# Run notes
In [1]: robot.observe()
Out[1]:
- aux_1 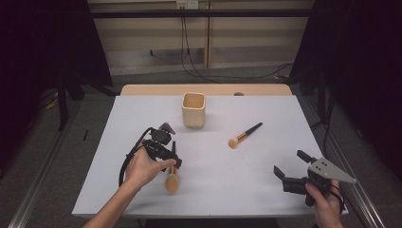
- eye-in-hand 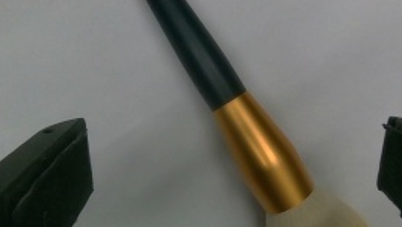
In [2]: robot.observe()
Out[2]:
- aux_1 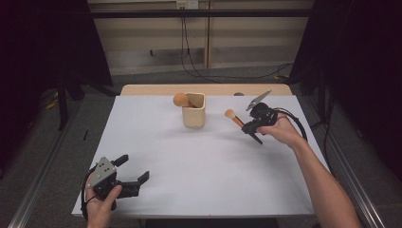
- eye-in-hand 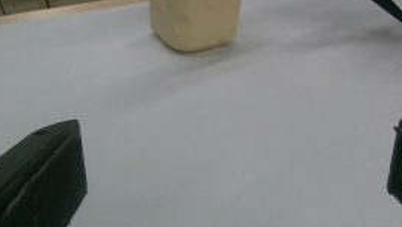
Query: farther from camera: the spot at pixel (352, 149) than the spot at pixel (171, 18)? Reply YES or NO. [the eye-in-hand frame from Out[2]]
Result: NO
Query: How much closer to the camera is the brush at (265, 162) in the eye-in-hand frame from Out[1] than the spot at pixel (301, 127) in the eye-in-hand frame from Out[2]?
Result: 13.1 centimetres
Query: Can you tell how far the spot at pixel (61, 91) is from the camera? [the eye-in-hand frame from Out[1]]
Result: around 14.1 centimetres
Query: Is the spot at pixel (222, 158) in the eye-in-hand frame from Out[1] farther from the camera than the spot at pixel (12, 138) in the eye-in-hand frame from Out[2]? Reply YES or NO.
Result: NO
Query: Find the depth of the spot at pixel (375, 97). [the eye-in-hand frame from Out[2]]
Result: around 30.0 centimetres
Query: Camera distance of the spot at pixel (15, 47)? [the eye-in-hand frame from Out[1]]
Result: around 13.8 centimetres
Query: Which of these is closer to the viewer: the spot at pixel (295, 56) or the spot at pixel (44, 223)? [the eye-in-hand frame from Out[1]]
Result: the spot at pixel (44, 223)
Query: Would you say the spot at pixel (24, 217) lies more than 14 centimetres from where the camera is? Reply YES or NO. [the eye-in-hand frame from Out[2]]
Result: NO
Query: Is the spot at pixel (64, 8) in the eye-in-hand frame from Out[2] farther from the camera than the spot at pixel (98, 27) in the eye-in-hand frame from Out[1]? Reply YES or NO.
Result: YES
